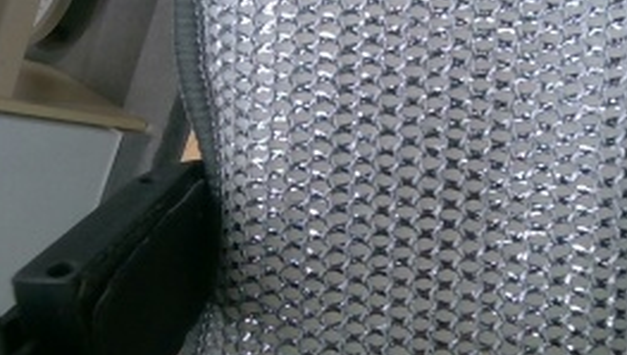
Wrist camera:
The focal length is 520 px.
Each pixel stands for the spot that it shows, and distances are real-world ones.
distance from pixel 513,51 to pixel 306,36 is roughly 0.03 metres
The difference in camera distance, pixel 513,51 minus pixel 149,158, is -1.29 metres.
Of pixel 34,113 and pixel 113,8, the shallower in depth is pixel 34,113.
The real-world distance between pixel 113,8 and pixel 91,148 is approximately 0.46 metres.
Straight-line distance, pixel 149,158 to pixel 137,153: 0.03 metres.
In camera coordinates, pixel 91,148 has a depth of 1.29 metres.
